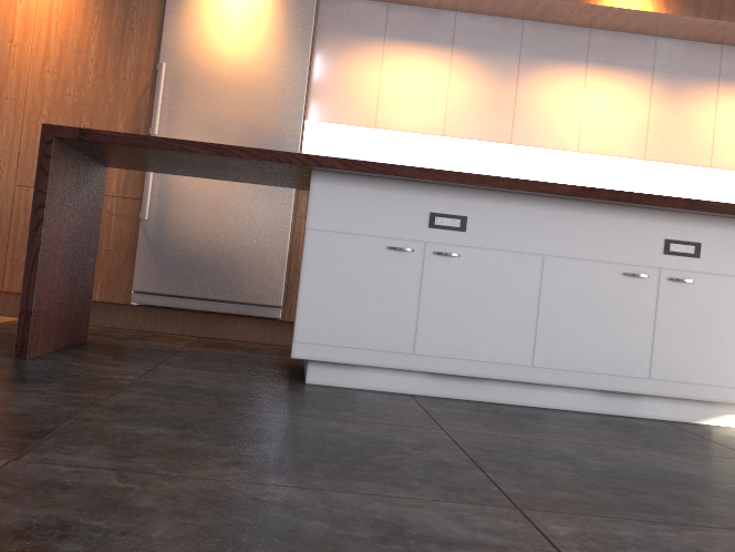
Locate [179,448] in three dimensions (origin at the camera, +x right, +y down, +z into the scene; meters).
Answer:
(-0.46, 0.43, 2.44)

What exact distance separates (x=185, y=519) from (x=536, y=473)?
117 cm

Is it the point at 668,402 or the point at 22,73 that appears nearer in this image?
the point at 668,402

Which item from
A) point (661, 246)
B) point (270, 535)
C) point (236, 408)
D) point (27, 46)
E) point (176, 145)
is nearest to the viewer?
point (270, 535)

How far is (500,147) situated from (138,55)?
8.72ft

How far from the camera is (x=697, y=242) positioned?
4.29m

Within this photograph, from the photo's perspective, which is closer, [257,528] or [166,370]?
[257,528]

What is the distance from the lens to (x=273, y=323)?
249 inches

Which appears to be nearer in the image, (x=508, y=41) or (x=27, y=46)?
(x=27, y=46)

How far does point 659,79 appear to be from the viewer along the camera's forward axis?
23.0 ft

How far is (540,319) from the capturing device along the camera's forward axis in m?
4.24

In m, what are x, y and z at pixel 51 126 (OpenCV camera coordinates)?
(-1.29, -0.61, 3.97)

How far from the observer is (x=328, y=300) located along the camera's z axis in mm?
4171

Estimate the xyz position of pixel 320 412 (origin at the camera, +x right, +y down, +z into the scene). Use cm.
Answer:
(-16, 47, 336)

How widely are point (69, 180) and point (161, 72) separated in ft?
6.55

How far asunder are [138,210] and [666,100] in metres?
3.78

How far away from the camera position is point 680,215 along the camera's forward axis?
428 centimetres

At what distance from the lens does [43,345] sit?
4.21 metres

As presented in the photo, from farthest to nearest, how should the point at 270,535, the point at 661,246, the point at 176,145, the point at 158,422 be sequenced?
the point at 661,246, the point at 176,145, the point at 158,422, the point at 270,535

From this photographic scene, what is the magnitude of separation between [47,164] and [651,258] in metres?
2.59

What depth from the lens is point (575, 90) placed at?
6.96 m

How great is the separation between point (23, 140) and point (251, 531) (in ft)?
16.4

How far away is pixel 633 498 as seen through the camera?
96.5 inches
